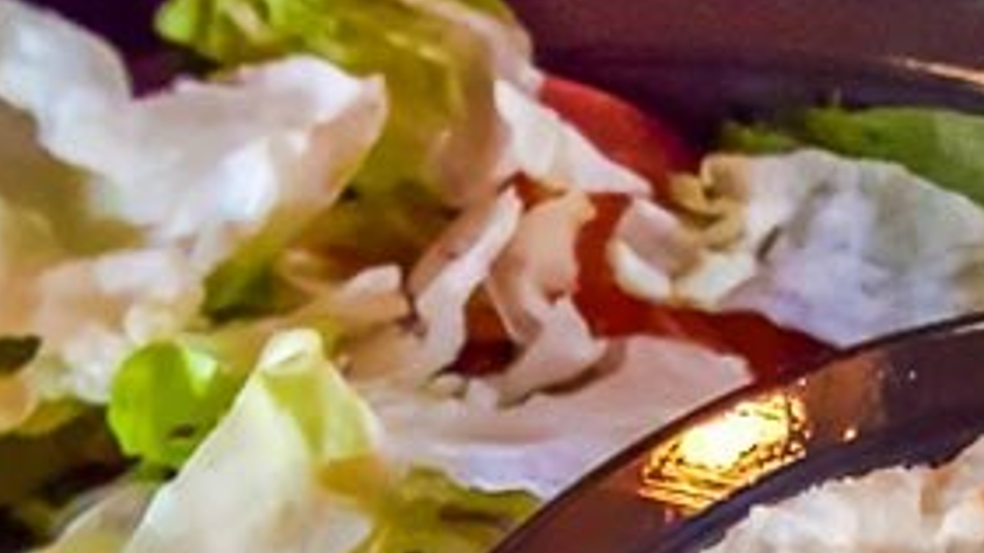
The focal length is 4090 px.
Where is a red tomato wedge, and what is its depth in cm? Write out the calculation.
Pixel: (597, 274)
Endpoints: (555, 75), (761, 376)
Size in the image = √((761 - 555)² + (376 - 75)²) = 365 px
Real size ≈ 3.2 cm
Distance = focal length · real size / size in the image = 4090 · 3.2 / 365 = 35.9 cm
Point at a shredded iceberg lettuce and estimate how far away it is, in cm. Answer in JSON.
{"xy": [814, 246], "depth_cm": 35.4}
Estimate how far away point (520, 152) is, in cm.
35.3
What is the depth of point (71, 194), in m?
0.365
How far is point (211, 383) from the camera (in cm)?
34.3
